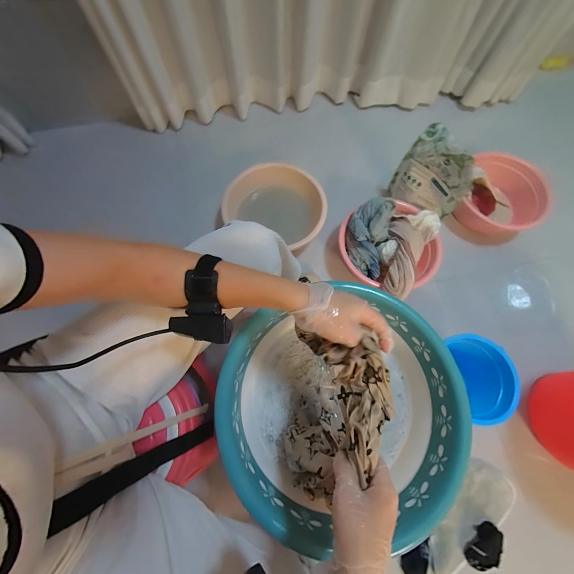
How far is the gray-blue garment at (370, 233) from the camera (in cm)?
76.9
